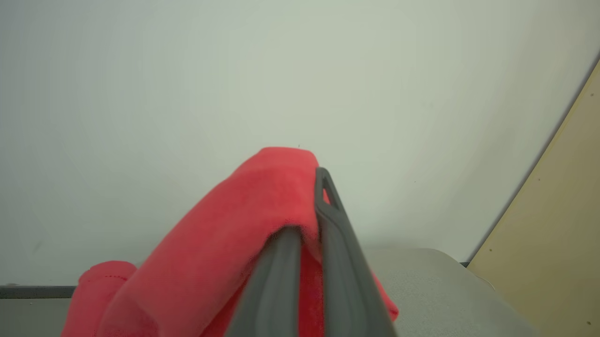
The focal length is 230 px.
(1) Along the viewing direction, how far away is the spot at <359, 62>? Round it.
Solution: 64 cm
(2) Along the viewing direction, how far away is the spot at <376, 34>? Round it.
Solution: 62 cm
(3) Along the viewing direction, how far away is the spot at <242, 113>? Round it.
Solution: 61 cm
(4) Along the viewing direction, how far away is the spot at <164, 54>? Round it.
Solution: 51 cm
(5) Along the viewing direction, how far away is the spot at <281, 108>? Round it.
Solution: 64 cm
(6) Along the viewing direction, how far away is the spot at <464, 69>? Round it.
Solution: 76 cm
